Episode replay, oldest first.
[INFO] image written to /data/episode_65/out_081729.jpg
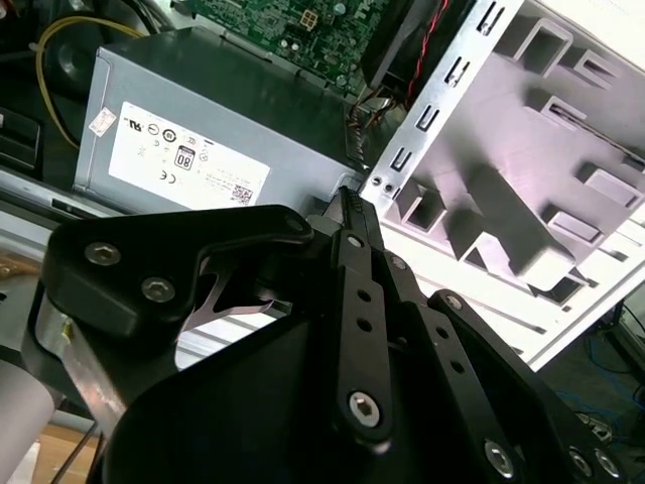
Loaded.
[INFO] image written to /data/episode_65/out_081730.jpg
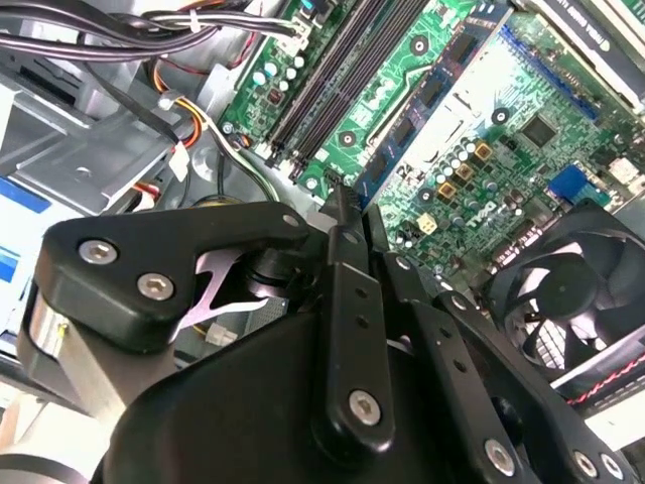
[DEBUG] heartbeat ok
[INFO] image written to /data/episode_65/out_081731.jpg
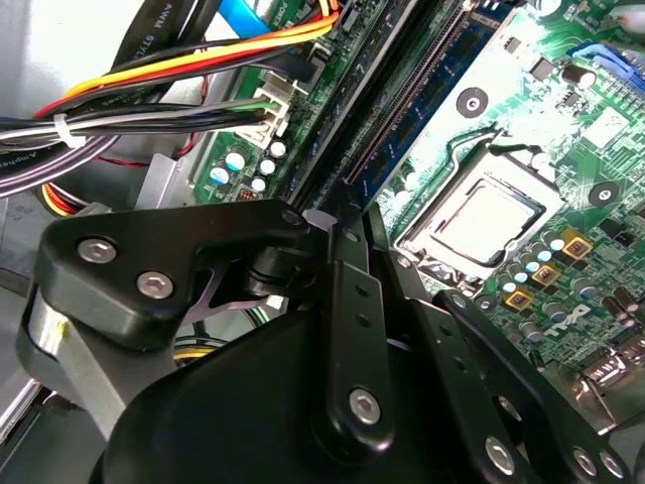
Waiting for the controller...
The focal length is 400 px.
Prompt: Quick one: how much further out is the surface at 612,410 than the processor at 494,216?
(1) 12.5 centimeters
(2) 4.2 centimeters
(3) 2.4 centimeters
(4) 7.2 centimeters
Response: 2

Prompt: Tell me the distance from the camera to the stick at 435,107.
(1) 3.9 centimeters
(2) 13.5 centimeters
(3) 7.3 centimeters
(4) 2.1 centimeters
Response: 2

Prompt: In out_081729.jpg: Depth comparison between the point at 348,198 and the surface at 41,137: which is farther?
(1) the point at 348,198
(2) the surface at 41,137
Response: 2

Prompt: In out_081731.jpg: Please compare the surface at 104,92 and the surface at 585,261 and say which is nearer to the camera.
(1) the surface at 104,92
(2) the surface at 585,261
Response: 1

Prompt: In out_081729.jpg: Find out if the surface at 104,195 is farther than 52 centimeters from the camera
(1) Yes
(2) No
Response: 2

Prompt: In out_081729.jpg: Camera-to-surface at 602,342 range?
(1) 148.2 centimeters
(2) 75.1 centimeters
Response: 1

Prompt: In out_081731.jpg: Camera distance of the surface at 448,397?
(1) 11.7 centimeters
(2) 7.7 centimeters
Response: 2

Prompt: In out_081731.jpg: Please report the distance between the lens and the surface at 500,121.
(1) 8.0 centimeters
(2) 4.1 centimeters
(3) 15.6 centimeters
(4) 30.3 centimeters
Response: 3

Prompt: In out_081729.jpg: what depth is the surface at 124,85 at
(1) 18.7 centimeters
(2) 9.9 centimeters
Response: 1

